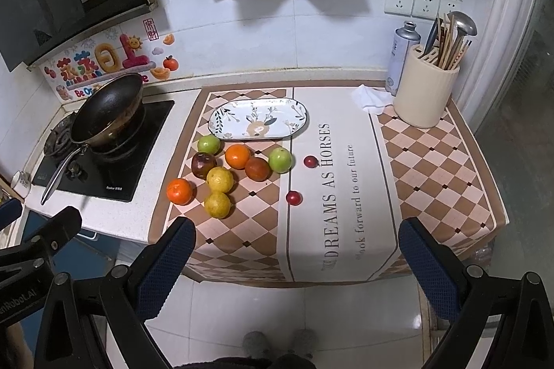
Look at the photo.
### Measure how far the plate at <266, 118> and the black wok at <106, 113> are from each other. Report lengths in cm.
58.3 centimeters.

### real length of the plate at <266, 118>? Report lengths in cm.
27.7 centimeters.

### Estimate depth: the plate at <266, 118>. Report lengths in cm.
68.1 centimeters.

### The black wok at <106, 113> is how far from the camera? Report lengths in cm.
65.5 centimeters.

